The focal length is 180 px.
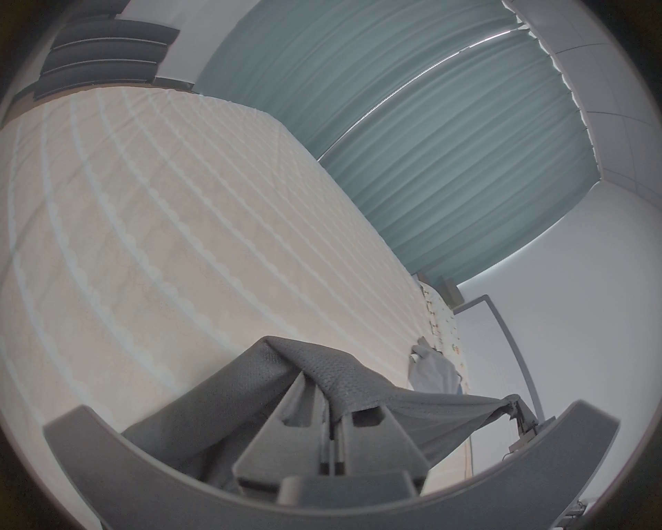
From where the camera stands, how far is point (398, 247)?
1539 millimetres

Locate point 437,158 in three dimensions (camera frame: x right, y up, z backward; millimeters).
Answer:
(799, 790, -1092)

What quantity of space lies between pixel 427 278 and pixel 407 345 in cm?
123.2

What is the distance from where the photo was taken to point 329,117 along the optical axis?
1.11 meters

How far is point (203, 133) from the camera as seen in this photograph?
33.9 centimetres

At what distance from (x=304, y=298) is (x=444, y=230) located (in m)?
1.49

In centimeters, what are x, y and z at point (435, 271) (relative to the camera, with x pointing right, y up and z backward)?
(102.5, -6.3, -158.4)

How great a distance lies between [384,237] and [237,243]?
4.608 feet

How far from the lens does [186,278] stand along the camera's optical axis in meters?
0.19

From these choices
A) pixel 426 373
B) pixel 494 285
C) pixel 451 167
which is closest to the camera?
pixel 426 373

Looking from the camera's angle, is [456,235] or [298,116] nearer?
[298,116]

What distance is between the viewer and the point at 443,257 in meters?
1.48

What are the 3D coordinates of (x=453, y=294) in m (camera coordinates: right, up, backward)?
(1.130, -0.275, -1.437)

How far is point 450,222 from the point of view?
1306mm

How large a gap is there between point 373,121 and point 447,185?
741mm

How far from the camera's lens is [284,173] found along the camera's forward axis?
565 millimetres

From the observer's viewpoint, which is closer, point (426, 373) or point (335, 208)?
point (426, 373)

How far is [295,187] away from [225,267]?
1.381 ft

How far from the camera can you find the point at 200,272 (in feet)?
0.69

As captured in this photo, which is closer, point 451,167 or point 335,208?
point 335,208

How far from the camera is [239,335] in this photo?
20.9 cm

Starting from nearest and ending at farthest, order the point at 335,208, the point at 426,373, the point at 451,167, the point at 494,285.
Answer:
1. the point at 426,373
2. the point at 335,208
3. the point at 451,167
4. the point at 494,285

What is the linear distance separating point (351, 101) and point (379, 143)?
0.38 m
